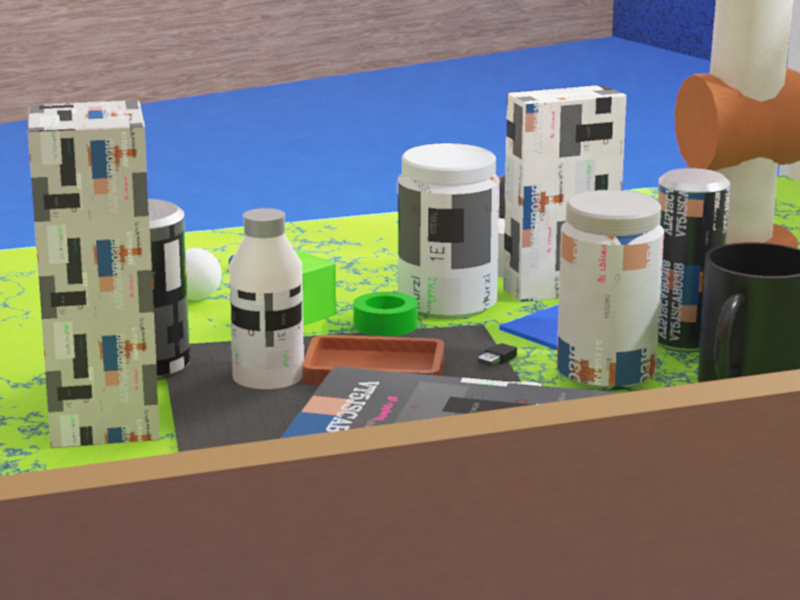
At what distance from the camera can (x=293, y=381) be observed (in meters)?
1.281

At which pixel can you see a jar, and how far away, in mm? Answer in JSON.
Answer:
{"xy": [448, 230], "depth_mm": 1387}

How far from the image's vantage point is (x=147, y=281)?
1156mm

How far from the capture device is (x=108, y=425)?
3.885 feet

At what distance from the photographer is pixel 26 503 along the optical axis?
0.620m

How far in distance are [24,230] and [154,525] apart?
3169 millimetres

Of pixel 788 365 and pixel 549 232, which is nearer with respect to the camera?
pixel 788 365

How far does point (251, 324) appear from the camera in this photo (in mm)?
1258

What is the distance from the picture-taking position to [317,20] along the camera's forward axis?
504.4cm

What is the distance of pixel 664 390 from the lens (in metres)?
0.711

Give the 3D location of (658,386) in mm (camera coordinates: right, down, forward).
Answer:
(189, 63, 1286)

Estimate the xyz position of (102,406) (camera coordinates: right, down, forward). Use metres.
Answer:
(-0.199, 0.071, 1.179)

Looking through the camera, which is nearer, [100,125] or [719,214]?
[100,125]

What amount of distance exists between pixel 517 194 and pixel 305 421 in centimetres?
34.5

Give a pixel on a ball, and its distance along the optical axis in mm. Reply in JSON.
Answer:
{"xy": [201, 274], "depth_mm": 1436}

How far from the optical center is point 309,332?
1390 mm

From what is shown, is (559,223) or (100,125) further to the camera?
(559,223)

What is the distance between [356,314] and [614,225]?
0.806ft

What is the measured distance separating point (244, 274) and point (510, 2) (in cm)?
428.9
